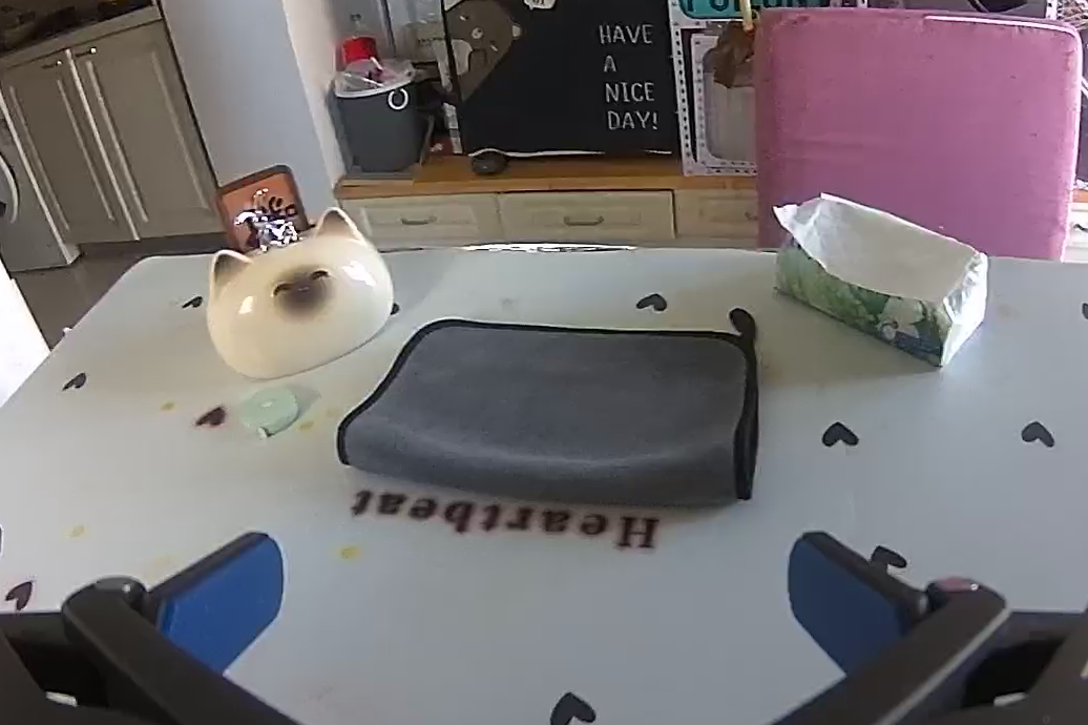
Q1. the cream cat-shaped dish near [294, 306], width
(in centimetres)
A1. About 11.1 cm.

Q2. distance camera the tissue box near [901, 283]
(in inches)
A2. Somewhere near 21.8 in.

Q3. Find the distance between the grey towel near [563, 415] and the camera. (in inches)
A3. It's 22.7 in away.

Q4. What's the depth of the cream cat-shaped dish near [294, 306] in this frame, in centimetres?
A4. The camera is 64.9 cm from the cream cat-shaped dish near [294, 306].

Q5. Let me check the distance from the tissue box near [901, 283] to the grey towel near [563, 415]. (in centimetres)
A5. My estimate is 27.9 cm.

